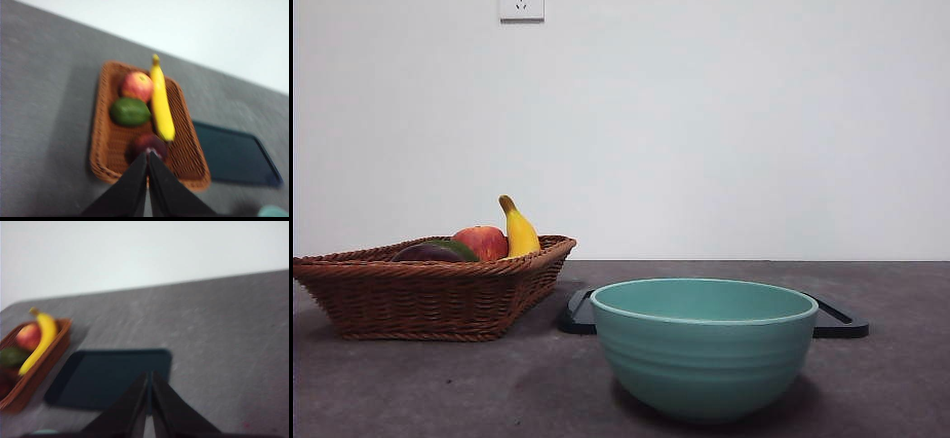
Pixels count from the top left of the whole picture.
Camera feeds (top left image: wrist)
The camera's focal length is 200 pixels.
Give me the depth of the surface at <59, 14>. 64.3 centimeters, roughly.
whether the red apple at pixel <136, 86> is farther from the viewer than the dark maroon plum at pixel <150, 144> Yes.
Based on this photo, what's the distance between the dark maroon plum at pixel <150, 144> and the surface at <166, 17>? roughly 52.0 centimeters
depth from camera for the flat green fruit at pixel <130, 111> 37.8 centimeters from the camera.
I want to know how far the surface at <279, 153> is from the camera. It's roughly 60.1 centimeters from the lens.
